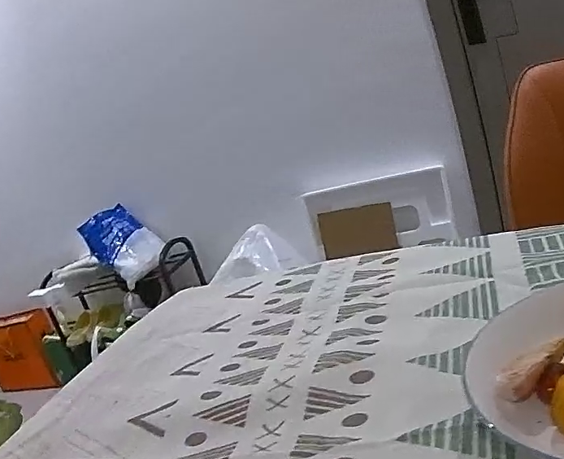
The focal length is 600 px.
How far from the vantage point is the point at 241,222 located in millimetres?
2078

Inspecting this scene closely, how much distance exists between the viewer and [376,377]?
42.6cm

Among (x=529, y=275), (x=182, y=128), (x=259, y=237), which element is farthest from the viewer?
(x=182, y=128)

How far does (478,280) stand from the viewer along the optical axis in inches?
20.66

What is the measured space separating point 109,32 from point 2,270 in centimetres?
119.6

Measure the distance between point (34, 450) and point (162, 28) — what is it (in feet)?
5.565

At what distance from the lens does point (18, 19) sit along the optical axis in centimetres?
208.5

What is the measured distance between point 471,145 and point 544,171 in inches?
40.02

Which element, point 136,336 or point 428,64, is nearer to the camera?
point 136,336

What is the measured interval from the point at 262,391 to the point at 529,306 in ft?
0.683

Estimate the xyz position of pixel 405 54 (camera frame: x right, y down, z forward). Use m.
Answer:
(0.351, -0.523, 1.720)

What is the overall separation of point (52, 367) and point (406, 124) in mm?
1714

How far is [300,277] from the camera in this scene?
682 mm

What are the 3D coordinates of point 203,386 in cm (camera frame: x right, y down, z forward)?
(-6.7, 12.9, 49.4)

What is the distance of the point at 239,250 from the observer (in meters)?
1.895

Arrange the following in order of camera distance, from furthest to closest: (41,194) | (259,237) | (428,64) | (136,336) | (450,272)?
(41,194), (259,237), (428,64), (136,336), (450,272)

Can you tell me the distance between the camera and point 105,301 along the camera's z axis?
7.531 ft

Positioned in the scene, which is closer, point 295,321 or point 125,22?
point 295,321

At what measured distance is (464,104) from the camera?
5.588 feet

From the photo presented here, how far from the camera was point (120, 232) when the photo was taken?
6.915 feet

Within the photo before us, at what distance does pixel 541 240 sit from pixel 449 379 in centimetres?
24.8

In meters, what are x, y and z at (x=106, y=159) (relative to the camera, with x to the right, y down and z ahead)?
(-0.646, -0.270, 2.175)

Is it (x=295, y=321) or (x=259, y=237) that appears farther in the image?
(x=259, y=237)
